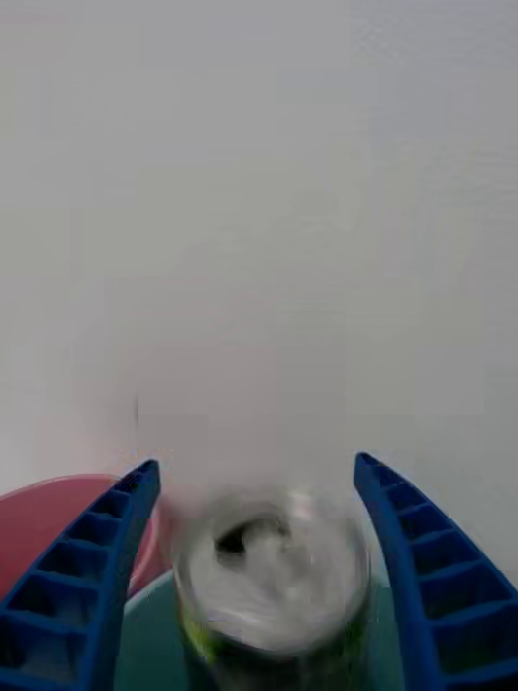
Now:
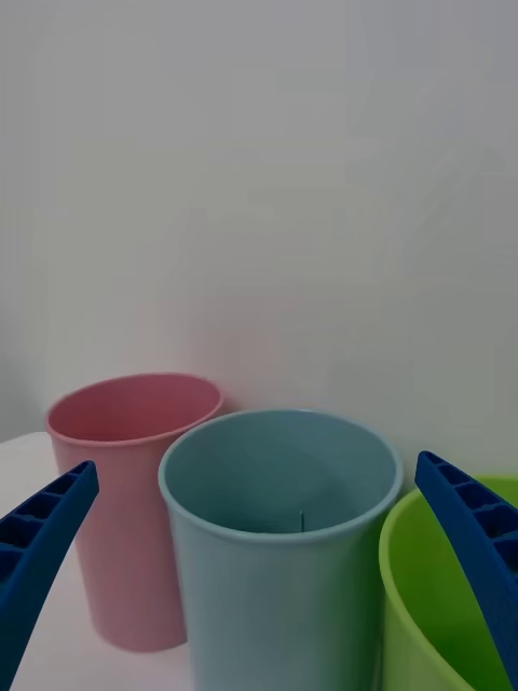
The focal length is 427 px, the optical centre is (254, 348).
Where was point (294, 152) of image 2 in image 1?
[213, 142]
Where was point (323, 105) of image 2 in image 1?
[253, 53]
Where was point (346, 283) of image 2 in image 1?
[325, 352]
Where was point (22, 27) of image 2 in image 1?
out of view
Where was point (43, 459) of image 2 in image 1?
out of view
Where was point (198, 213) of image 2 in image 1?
[81, 245]
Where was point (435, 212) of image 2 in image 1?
[479, 234]
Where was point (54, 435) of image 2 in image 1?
out of view
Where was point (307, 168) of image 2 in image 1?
[238, 168]
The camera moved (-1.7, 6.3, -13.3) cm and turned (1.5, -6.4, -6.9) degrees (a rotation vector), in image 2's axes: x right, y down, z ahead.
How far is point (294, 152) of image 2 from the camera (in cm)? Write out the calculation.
Match in image 1: (213, 142)
Lens distortion: small
With the camera's turn undone = (213, 142) rotated by (-1.5, 6.4, 6.9) degrees = (285, 155)
Disparity in x = 285 - 294 = -9 px, too small to triangulate
Estimated depth ≈ 33.0 cm
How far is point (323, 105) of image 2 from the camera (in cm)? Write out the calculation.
Match in image 1: (253, 53)
Lens distortion: too large to triangulate
Estimated depth ≈ 30.5 cm
